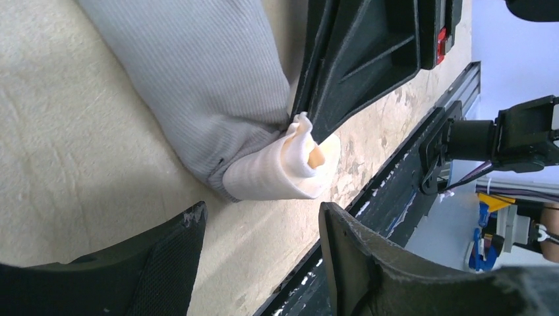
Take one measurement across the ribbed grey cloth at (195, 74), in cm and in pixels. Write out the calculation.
Actual size ~ 7.0 cm
Edge pixels: (148, 105), (270, 26)
Size in the image = sqrt((270 - 148)**2 + (105 - 26)**2) = 145 px
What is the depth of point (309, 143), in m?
0.136
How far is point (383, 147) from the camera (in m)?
0.315
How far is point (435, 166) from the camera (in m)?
0.414
